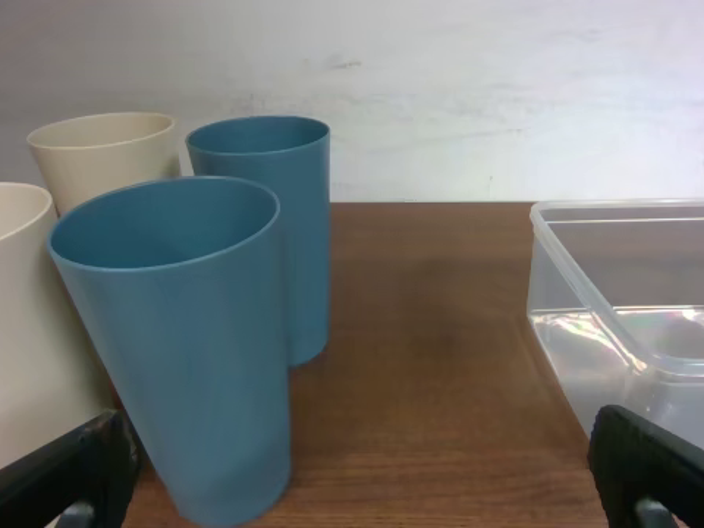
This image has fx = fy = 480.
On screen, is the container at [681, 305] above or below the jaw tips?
Above

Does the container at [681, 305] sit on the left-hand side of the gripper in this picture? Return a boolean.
False

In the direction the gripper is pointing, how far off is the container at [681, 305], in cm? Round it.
29 centimeters

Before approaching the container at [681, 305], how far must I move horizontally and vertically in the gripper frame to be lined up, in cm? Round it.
27 centimeters right / 14 centimeters down

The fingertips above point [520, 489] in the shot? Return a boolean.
True

